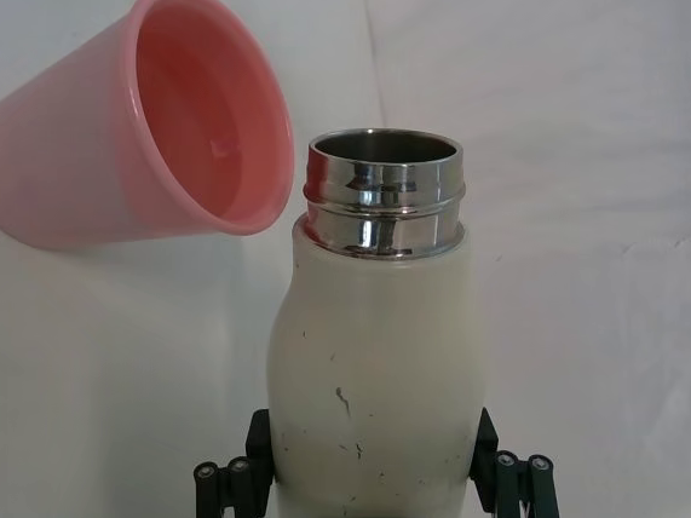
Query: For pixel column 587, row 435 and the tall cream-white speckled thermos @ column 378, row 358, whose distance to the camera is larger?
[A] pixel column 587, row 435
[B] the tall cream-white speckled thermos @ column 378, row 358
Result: A
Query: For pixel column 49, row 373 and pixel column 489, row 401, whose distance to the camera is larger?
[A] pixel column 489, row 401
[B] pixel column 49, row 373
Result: A
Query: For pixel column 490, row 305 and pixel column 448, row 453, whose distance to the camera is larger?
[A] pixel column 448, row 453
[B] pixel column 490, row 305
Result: B
